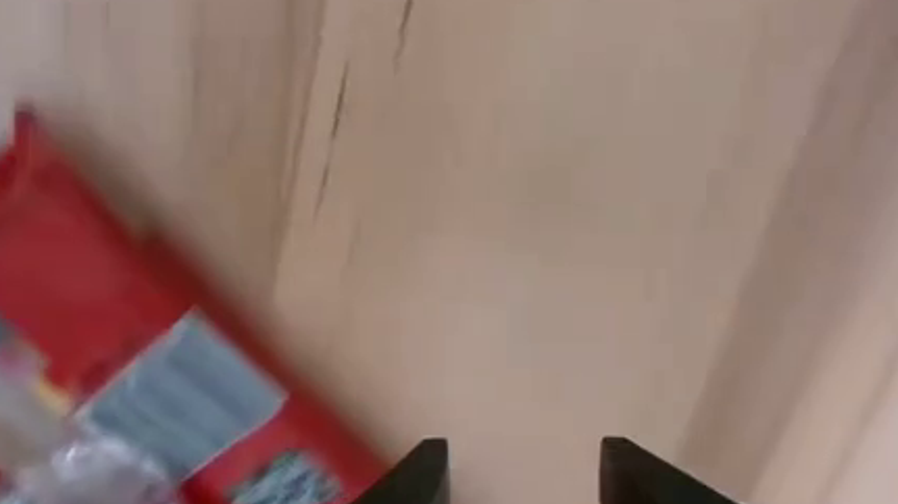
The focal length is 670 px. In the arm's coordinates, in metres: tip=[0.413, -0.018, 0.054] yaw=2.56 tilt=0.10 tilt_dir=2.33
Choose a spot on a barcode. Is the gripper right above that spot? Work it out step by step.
Barcode: pixel (188, 398)
Where the gripper would land: (489, 331)
Gap right in the image ≈ -0.069 m
Gap up in the image ≈ -0.010 m
Image right, in the arm's axes = (cos(yaw), sin(yaw)) = (cos(2.56), sin(2.56)) = (-0.836, 0.549)
Image up, in the arm's axes = (-sin(yaw), cos(yaw)) = (-0.549, -0.836)
Move = gap right × image right + gap up × image up = -0.069 × (-0.836, 0.549) + (-0.010) × (-0.549, -0.836) = (0.063, -0.030) m
Goal = tip + move = (0.413, -0.018) + (0.063, -0.030) = (0.476, -0.048) m
Distance to move = √(0.063² + (-0.030)²) = 0.070 m
Lined up (within 0.02 m)? 0.070 ≥ 0.02, so no
